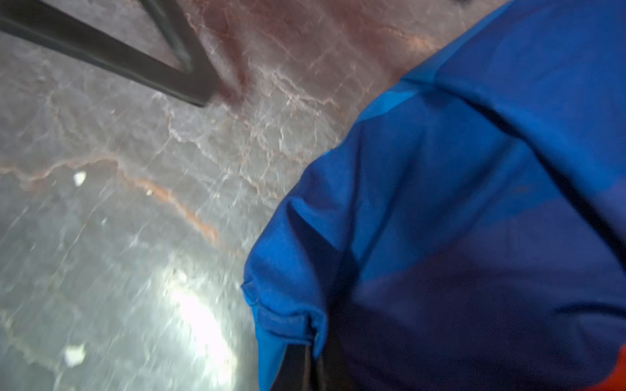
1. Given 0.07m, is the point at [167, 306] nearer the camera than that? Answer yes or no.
no
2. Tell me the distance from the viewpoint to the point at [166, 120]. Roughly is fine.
13cm.
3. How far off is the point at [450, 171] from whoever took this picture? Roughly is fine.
12cm.
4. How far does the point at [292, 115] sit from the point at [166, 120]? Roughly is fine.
Estimated: 7cm.
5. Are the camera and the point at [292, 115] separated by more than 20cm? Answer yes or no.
no
